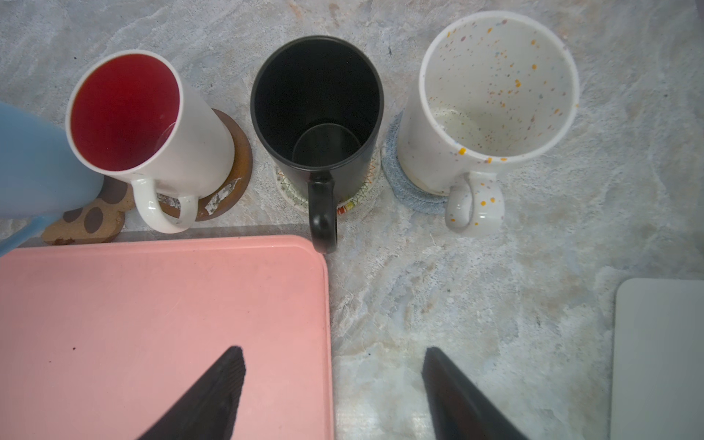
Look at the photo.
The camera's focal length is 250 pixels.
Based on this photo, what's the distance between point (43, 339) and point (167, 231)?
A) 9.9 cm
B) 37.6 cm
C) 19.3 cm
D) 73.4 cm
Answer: C
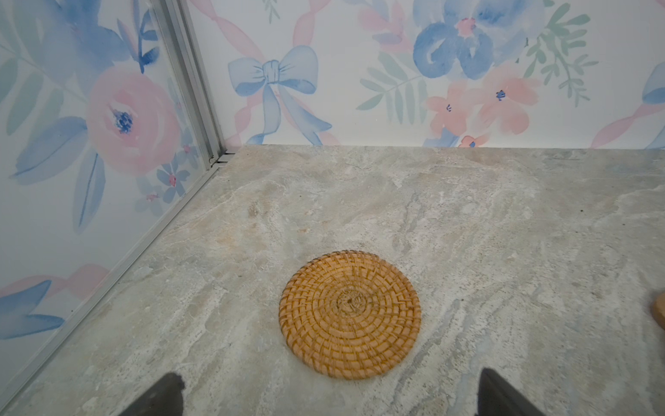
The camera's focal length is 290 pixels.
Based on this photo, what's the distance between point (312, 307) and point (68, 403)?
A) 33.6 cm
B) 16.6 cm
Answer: B
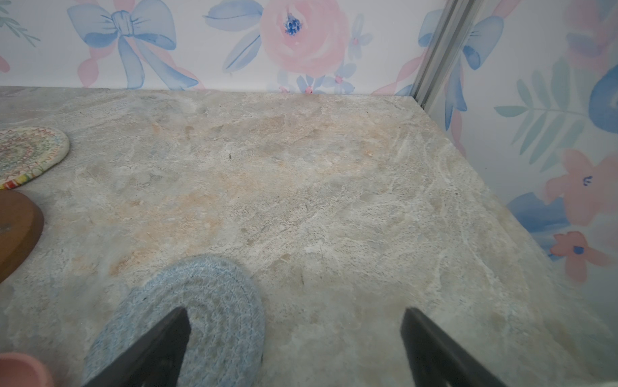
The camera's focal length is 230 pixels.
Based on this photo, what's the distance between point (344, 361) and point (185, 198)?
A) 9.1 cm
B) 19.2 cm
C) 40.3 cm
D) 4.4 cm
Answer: B
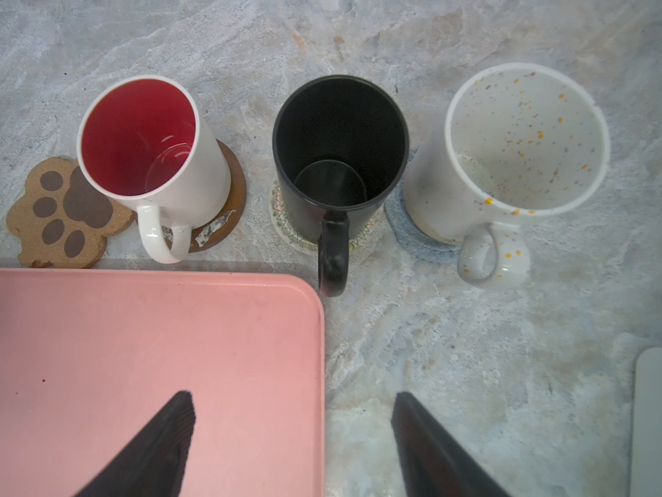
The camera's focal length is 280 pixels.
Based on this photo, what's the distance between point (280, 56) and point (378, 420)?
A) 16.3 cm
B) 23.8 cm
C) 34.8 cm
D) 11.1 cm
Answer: C
